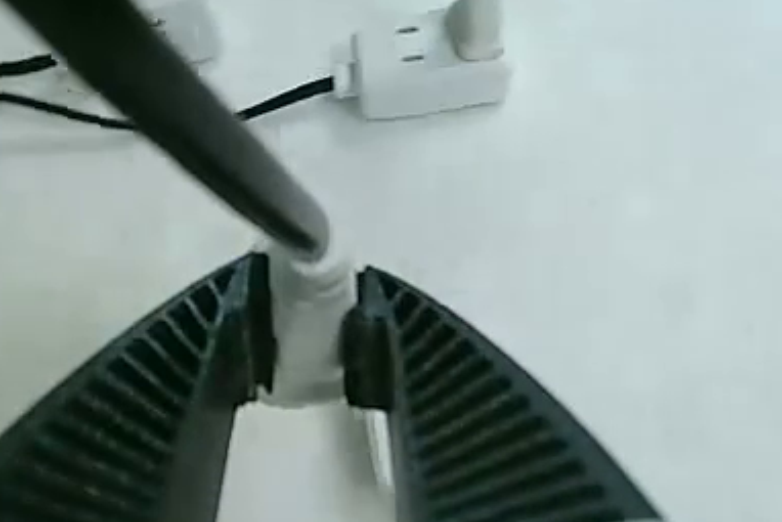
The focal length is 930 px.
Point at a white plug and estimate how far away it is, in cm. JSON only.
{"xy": [437, 60], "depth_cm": 29.1}
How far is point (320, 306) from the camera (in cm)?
12.6
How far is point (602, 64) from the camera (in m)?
0.305
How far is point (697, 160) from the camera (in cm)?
28.1
